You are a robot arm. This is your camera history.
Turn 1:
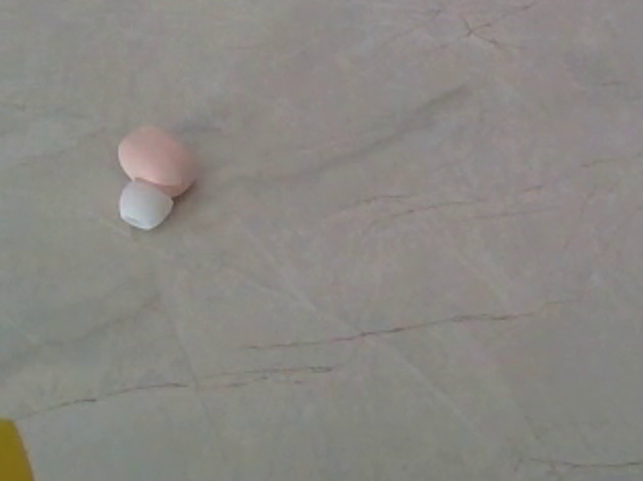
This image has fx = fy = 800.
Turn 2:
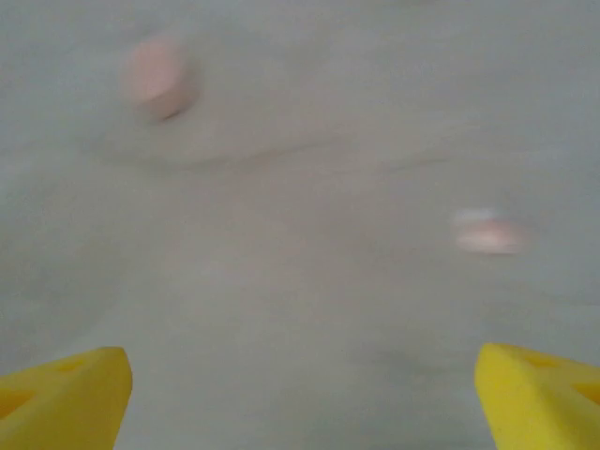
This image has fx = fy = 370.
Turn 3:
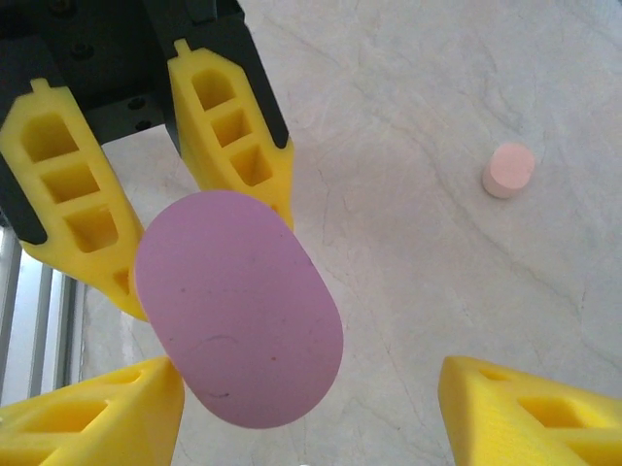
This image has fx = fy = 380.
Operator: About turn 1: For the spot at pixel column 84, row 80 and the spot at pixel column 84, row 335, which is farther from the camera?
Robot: The spot at pixel column 84, row 80
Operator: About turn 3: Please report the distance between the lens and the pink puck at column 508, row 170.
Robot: 37.9 centimeters
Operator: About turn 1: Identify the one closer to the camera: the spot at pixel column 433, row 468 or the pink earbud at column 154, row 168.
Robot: The spot at pixel column 433, row 468
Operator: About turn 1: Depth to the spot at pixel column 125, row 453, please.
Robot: 17.6 centimeters
